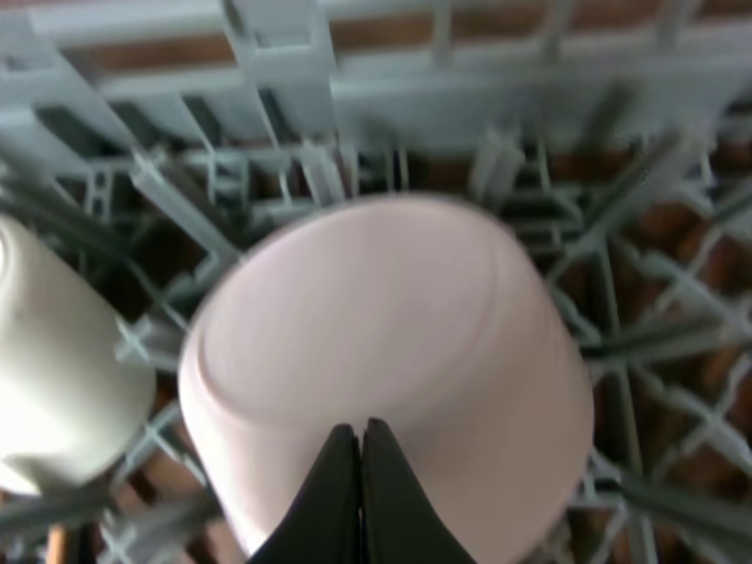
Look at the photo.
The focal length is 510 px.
Pointing the fingers straight at the white cup at (383, 318) calls for a shift of 1 cm to the right and 1 cm up.
The camera is separated from the white cup at (383, 318) by 13 cm.
